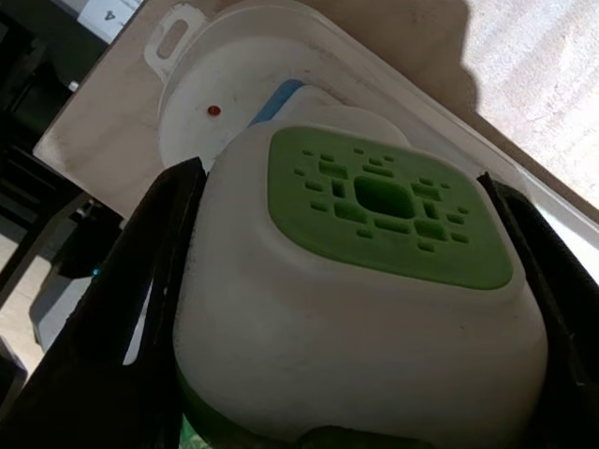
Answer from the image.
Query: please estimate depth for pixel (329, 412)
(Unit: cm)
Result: About 7.5 cm.
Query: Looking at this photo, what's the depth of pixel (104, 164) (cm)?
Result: About 19.6 cm.
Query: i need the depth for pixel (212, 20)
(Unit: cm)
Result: About 16.6 cm.
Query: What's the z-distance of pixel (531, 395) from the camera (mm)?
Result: About 81 mm.
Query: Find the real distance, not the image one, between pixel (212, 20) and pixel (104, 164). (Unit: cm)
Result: About 6.2 cm.
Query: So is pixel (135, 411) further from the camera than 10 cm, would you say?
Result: No.
